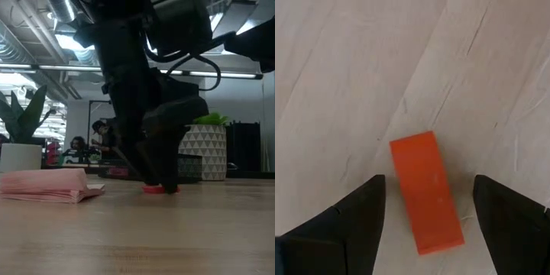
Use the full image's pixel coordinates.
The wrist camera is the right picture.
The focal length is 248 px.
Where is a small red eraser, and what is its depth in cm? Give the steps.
Pixel: (425, 190)
Edges: (410, 136), (442, 250)
Size in pixels = √((442 - 410)² + (250 - 136)²) = 118 px
True size ≈ 4.6 cm
Distance from the camera = focal length × true size / size in pixels = 248 × 4.6 / 118 = 9.7 cm
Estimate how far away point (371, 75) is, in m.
0.107
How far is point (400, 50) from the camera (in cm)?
10.7
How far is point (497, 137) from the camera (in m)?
0.105
